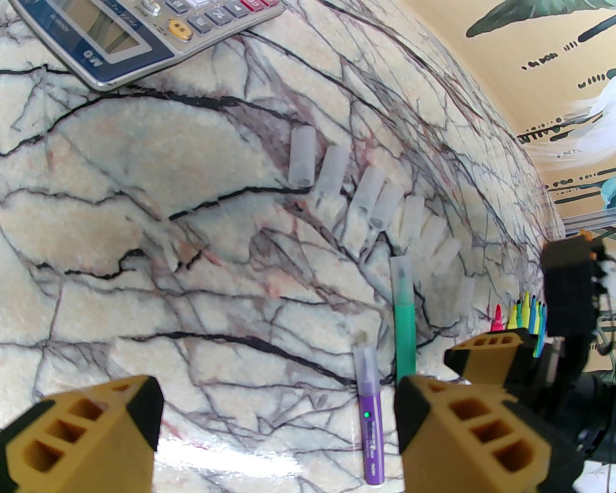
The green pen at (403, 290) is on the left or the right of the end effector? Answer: For the green pen at (403, 290), it's right.
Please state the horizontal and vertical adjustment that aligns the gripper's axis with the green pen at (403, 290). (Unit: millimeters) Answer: Go 99 mm right and 51 mm down.
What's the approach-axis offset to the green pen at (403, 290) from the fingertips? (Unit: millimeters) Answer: Roughly 112 mm.
